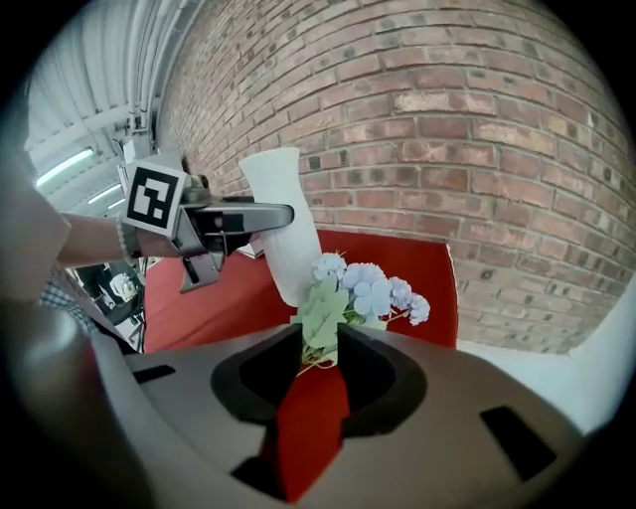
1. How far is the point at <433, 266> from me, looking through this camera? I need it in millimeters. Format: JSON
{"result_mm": 275}
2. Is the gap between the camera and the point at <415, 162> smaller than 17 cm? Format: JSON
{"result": false}
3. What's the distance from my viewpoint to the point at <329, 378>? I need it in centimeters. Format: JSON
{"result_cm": 16.0}
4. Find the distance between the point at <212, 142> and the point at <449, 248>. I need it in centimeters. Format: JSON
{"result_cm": 119.2}
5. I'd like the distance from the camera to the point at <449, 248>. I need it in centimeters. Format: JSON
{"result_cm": 31.3}
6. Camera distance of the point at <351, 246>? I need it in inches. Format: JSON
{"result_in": 16.3}
